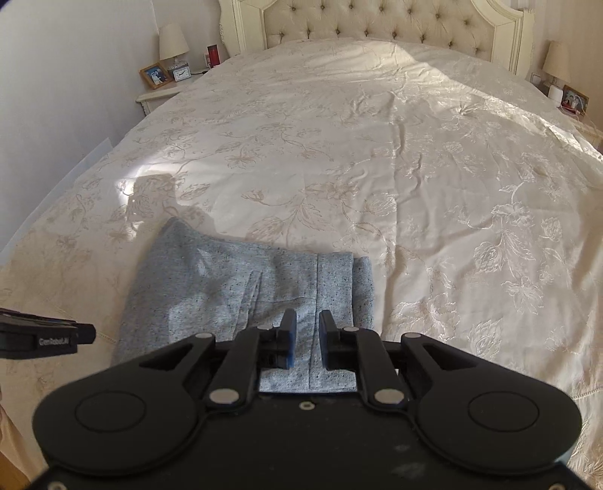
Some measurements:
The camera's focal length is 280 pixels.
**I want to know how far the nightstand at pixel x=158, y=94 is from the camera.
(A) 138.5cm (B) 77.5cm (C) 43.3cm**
(A) 138.5cm

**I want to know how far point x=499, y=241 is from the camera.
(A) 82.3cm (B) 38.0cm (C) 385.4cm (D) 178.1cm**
(B) 38.0cm

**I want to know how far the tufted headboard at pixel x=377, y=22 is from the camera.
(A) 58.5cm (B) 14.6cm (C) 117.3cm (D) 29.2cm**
(C) 117.3cm

